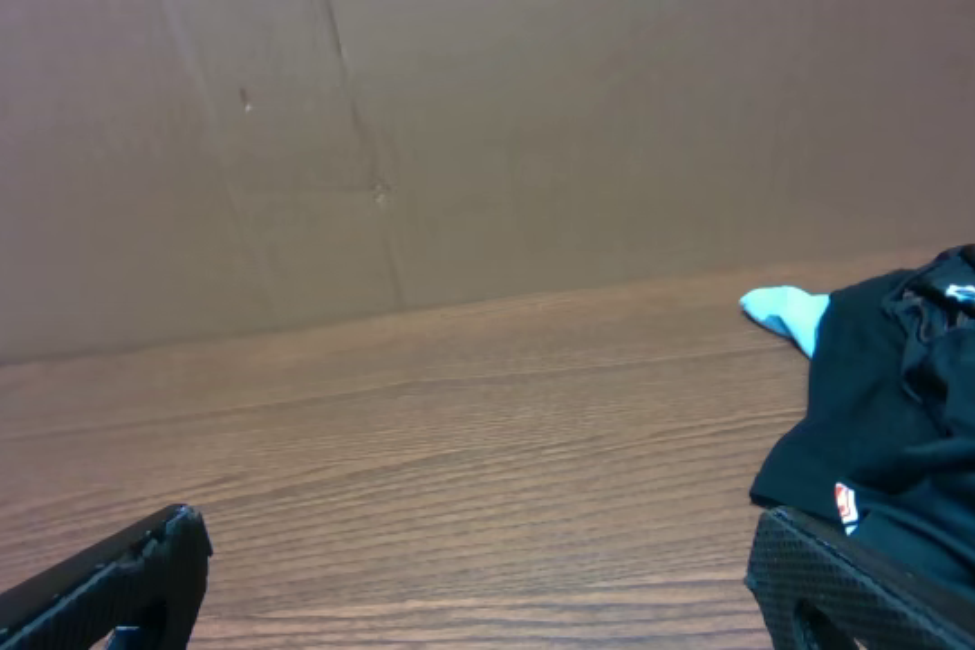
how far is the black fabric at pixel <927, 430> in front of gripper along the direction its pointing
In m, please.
0.203 m forward.
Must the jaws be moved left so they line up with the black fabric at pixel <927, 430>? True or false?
false
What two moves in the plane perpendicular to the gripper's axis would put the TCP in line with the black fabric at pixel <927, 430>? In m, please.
0.252 m right; 0.121 m down.
